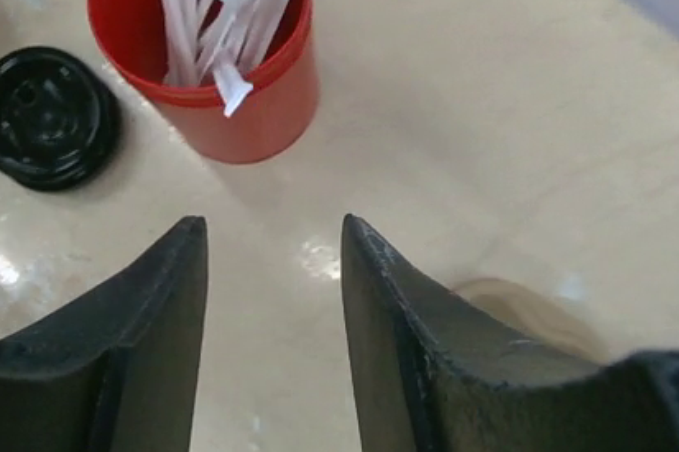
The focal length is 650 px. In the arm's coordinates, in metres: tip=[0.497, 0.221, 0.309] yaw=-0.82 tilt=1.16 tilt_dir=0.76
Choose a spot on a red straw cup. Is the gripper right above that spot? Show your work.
Red straw cup: pixel (125, 10)
Going straight down, the gripper lands at: (293, 301)
Offset right in the picture ≈ -0.086 m
Offset up in the picture ≈ 0.141 m
Picture right, in the arm's axes = (cos(yaw), sin(yaw)) = (cos(-0.82), sin(-0.82)) = (0.682, -0.731)
Picture up, in the arm's axes = (-sin(yaw), cos(yaw)) = (0.731, 0.682)
Move = offset right * picture right + offset up * picture up = -0.086 * (0.682, -0.731) + 0.141 * (0.731, 0.682) = (0.044, 0.159) m
New position = tip + move = (0.497, 0.221) + (0.044, 0.159) = (0.541, 0.380) m
Length of the move = sqrt(0.044^2 + 0.159^2) = 0.165 m
Lined up (within 0.02 m)? 0.165 >= 0.02, so no
